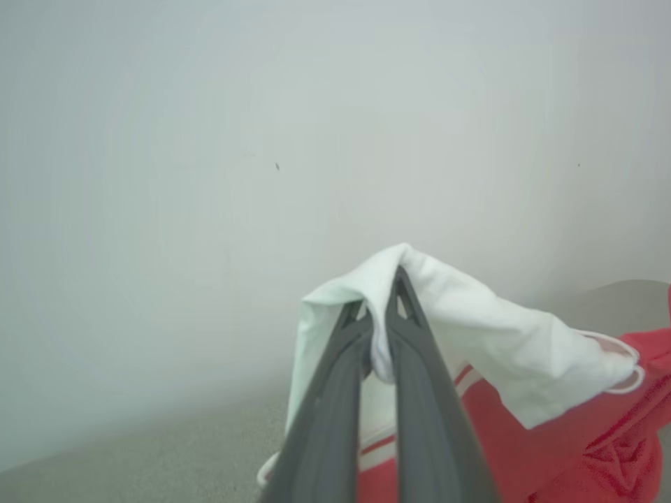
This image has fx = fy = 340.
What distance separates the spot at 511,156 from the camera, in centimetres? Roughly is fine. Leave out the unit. 58
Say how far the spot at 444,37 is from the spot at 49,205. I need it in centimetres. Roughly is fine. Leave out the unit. 56
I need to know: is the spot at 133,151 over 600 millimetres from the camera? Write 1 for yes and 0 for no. 0
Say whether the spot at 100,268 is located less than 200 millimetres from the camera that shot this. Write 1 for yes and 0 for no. 0
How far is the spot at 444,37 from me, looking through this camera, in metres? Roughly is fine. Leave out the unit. 0.50
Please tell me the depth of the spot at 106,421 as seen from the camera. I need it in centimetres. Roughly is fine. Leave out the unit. 50
